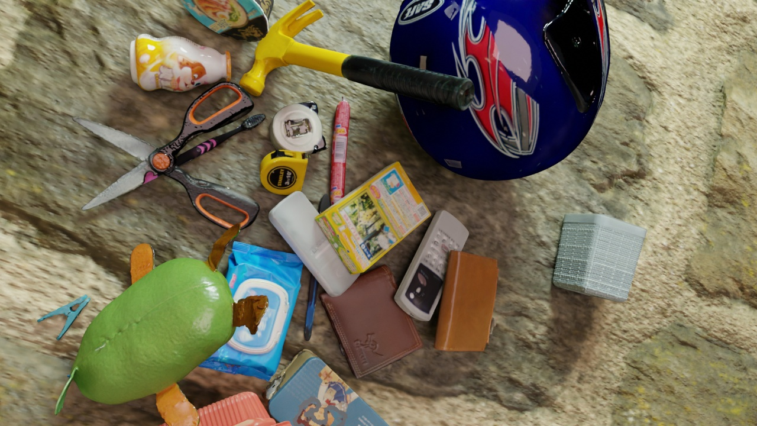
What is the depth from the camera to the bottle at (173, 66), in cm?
62.6
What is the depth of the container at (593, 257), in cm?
79.4
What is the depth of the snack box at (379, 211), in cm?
69.5
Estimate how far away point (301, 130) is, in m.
0.67
